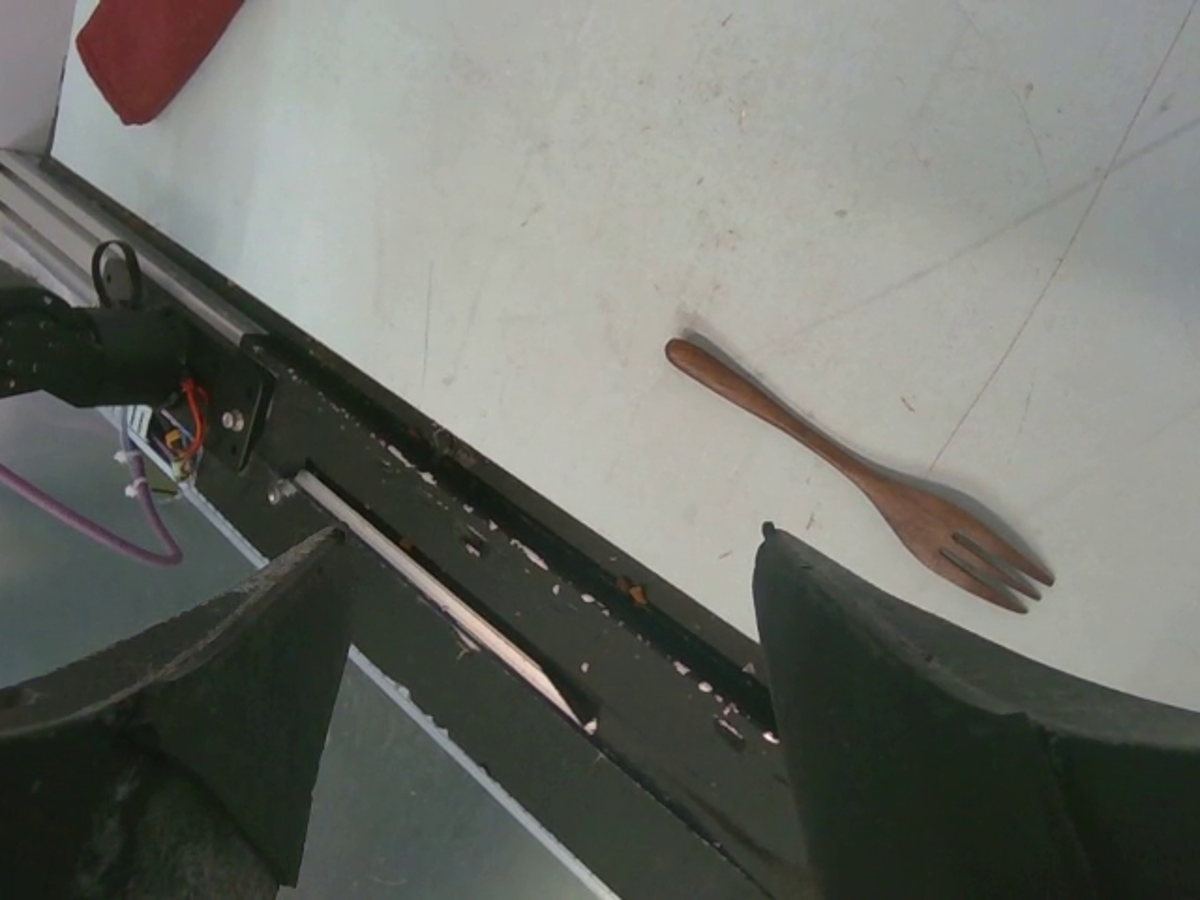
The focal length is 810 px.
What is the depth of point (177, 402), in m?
0.537
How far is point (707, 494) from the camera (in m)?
0.344
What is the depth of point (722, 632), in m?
0.349
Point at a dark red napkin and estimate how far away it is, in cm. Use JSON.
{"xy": [143, 42], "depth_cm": 50.9}
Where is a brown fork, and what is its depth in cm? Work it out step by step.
Pixel: (944, 535)
Opposite edges: (666, 352), (1037, 599)
Apparent span = sqrt((1037 - 666)^2 + (599 - 352)^2) = 446 px
Real span ≈ 16.4 cm
Distance from the camera = focal length * real span / apparent span = 810 * 16.4 / 446 = 29.8 cm
